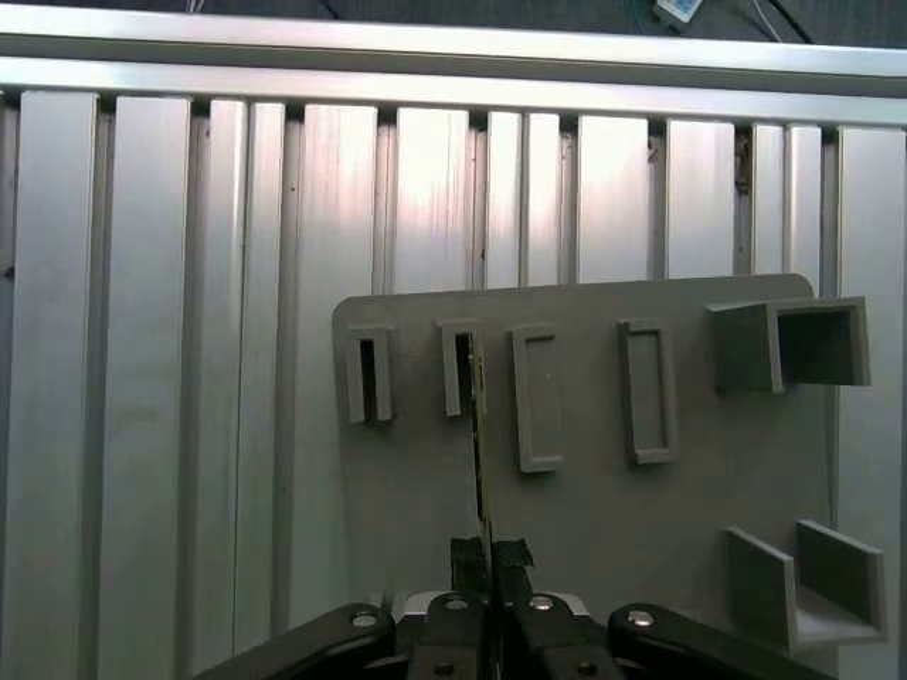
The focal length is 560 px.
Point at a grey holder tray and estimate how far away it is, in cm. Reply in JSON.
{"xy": [654, 424], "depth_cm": 22.9}
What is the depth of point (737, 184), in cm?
25.5
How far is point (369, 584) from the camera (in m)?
0.231
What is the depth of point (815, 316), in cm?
21.7
